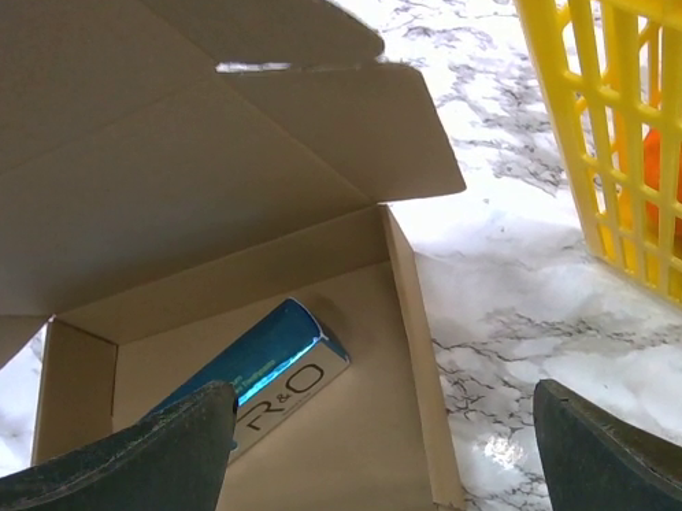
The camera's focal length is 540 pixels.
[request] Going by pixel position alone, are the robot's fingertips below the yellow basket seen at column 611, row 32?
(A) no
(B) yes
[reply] (B)
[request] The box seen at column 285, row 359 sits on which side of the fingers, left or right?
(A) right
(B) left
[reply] (B)
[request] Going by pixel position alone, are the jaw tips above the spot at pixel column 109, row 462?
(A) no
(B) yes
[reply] (B)
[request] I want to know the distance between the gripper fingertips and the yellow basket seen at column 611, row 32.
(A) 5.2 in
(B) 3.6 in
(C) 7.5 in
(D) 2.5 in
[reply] (A)
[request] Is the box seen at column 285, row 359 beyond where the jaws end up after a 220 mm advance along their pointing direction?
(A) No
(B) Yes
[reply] (A)
